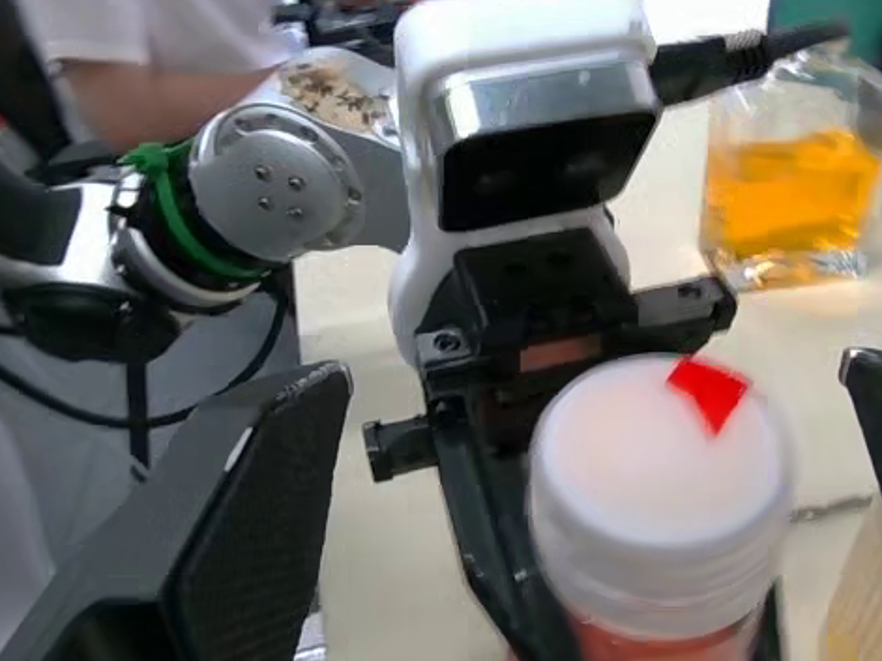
If the picture loses rows of pixels from its bottom, does the liquid outlast the round whitish cap at <660, 484>? Yes
If a hook dragged the liquid horizontally until it lined up with the picture's centre, would it move right or left? Left
With 12 o'clock as straight ahead, which is closer to the direction of the round whitish cap at <660, 484> for a viewer at the camera looking where it looks: 9 o'clock or 3 o'clock? 3 o'clock
A time-of-flight sensor at the camera times light round trips. Which gives the longer round trip: the liquid or the round whitish cap at <660, 484>? The liquid
Is the liquid closer to the right or left edge of the photo? Right
